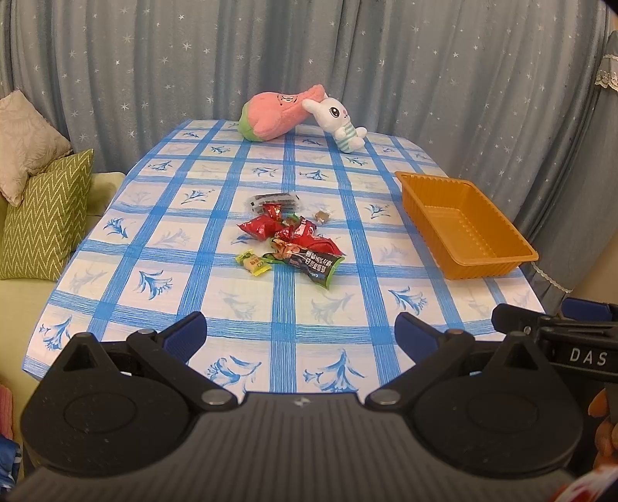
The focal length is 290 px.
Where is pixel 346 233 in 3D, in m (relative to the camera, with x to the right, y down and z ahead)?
(0.074, -0.019, 0.478)

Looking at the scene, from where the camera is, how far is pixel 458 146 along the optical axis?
3.245 ft

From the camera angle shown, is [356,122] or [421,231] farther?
[356,122]

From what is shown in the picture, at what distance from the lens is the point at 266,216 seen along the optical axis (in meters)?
0.442

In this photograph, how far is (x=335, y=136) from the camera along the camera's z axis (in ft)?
2.332

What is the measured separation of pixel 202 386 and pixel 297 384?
0.238 meters

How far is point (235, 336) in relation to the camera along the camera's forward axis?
0.310m

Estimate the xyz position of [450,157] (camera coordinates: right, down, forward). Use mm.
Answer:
(597, -349, 1009)

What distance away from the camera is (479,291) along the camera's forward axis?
0.399 metres

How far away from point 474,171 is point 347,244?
1036mm

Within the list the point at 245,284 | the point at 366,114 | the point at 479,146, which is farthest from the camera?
the point at 479,146

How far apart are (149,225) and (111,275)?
120mm

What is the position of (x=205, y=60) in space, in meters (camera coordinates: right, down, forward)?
(-0.313, -0.601, 0.764)

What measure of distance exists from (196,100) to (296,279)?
800mm

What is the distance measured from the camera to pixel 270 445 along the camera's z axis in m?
0.046

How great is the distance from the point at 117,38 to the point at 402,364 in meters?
1.166

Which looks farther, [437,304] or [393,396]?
[437,304]

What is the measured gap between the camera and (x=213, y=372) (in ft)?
0.892

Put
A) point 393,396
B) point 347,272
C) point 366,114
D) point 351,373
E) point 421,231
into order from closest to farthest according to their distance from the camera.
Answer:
1. point 393,396
2. point 351,373
3. point 347,272
4. point 421,231
5. point 366,114

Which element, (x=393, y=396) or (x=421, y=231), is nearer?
(x=393, y=396)

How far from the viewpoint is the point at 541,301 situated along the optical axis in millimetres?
1092

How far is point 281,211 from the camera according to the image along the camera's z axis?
49.7 cm

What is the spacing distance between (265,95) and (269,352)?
0.642 m
